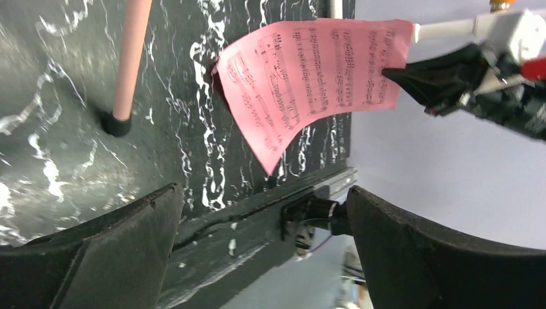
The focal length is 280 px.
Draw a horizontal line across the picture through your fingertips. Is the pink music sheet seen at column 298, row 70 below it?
No.
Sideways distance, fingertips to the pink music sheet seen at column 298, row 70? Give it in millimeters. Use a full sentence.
The lateral move that lines the hand up with the pink music sheet seen at column 298, row 70 is 48 millimeters to the right.
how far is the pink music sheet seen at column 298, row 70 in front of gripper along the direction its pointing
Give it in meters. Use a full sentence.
In the gripper's forward direction, the gap from the tips to the pink music sheet seen at column 298, row 70 measures 0.290 meters.
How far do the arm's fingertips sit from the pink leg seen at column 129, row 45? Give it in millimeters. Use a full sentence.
The distance separating the pink leg seen at column 129, row 45 from the fingertips is 133 millimeters.
